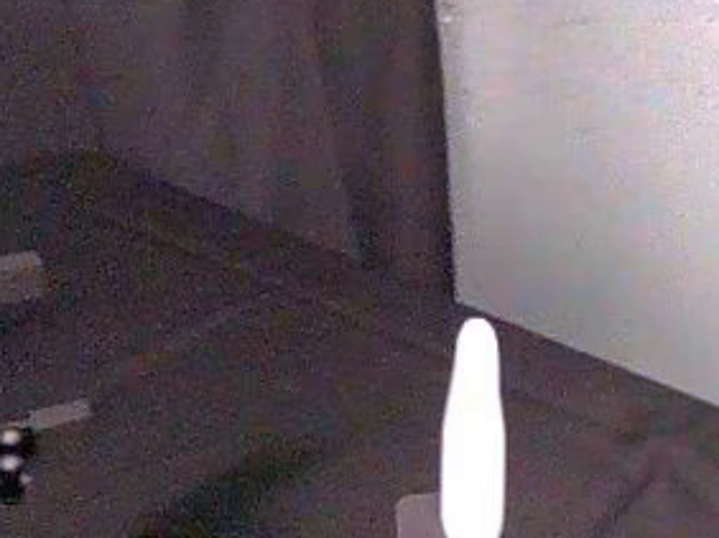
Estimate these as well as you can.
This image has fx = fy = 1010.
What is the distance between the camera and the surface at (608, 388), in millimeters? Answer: 497 millimeters.
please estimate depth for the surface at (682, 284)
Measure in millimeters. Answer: 837 millimeters.
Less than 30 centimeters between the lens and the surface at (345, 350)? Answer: No.
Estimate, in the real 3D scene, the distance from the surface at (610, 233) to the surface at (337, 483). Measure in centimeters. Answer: 48.6 centimeters.
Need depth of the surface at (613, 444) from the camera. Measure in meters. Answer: 0.461 meters.
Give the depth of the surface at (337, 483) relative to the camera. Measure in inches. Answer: 18.1 inches.
